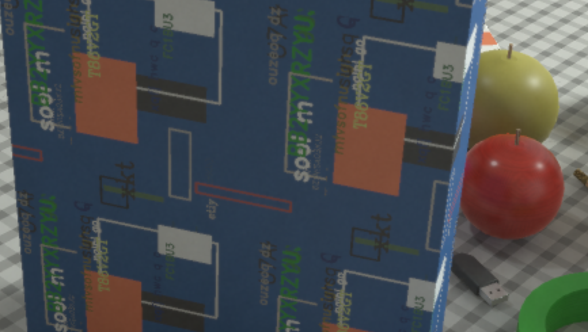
Prompt: What's the depth of the plug seen at 478,278 in this frame, in inches? Reply in plain English.
Response: Looks like 28.7 inches.

Prompt: How far do you reckon the plug seen at 478,278 is from the box seen at 239,103, in inches? Reply in plain English.
Response: Roughly 8.9 inches in a straight line.

Prompt: Which is more close to camera, the box seen at 239,103 or the surface at 477,189? Reply in plain English.
Response: The box seen at 239,103 sits closer.

Prompt: depth from camera for the surface at 116,283
Answer in inches. Reply in plain English.
Response: The depth is 25.3 inches.

Prompt: What depth would a depth sensor at the camera report for the surface at 140,61, in inches? Reply in plain English.
Response: Looks like 22.4 inches.

